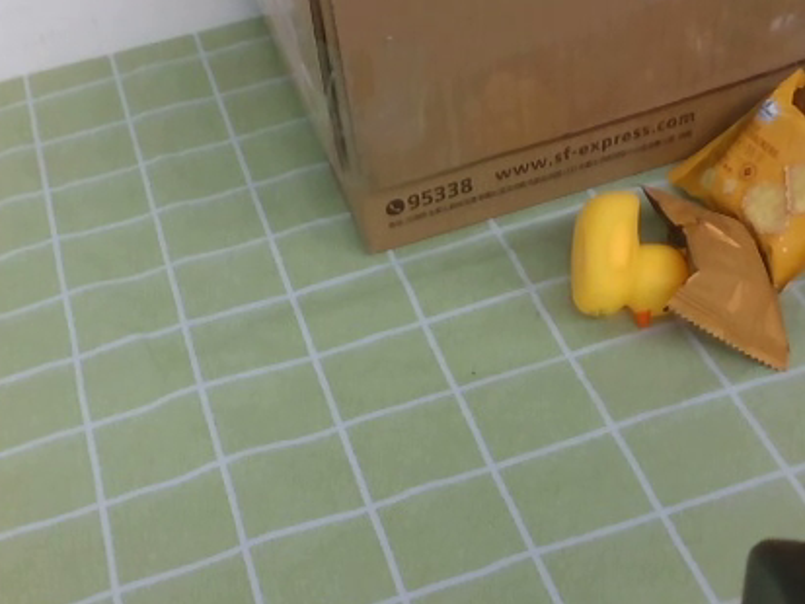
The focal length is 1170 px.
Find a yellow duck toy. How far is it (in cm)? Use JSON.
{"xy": [620, 271], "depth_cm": 47.3}
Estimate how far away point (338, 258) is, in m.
0.532
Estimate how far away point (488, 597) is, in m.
0.406
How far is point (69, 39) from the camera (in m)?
0.655
